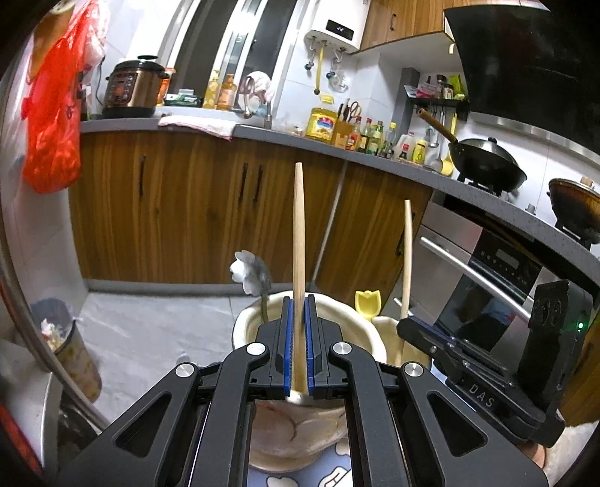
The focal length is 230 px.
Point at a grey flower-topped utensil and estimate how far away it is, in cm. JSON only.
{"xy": [250, 272], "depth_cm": 13.0}
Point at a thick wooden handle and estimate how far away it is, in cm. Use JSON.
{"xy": [299, 232], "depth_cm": 15.3}
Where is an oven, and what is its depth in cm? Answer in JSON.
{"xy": [488, 277], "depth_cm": 42.7}
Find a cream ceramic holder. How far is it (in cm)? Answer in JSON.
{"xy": [339, 309], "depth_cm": 14.5}
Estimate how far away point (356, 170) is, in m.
0.921
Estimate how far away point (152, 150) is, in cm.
66.1
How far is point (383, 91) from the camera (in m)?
1.169
